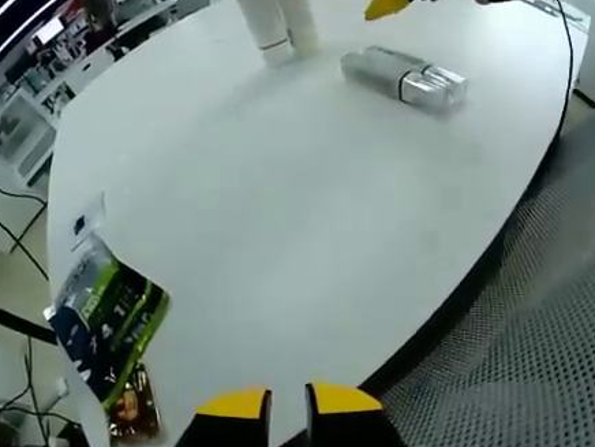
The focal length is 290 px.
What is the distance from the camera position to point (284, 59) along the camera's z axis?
14.20 inches

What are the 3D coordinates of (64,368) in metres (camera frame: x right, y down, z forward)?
(-0.237, 0.139, 0.192)

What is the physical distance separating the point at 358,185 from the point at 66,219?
0.39 meters

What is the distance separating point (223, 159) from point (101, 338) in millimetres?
207

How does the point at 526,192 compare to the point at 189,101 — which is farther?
the point at 189,101

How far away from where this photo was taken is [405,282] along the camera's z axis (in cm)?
17.3

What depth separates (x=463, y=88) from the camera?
24.0 cm

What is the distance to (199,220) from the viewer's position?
240 millimetres

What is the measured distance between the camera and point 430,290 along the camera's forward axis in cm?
16.6

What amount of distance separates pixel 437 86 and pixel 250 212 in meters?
0.21

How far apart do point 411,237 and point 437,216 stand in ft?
0.09

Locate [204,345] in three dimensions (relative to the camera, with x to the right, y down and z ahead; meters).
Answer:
(-0.065, 0.083, 0.180)

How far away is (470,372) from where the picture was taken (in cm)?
13.2

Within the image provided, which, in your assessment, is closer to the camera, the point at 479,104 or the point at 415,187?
the point at 415,187

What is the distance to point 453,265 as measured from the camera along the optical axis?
0.560 feet

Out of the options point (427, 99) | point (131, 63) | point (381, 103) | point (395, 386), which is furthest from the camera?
point (131, 63)

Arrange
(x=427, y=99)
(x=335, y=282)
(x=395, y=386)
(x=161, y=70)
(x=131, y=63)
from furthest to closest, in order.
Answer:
(x=131, y=63), (x=161, y=70), (x=427, y=99), (x=335, y=282), (x=395, y=386)

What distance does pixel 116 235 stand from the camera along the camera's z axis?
0.857 feet

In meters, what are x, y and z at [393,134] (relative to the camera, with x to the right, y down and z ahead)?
(0.087, -0.082, 0.244)

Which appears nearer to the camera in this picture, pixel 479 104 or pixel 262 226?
pixel 262 226

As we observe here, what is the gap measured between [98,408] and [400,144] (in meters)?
0.35

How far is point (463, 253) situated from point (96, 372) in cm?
30.9

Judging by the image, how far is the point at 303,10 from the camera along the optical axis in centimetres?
30.7
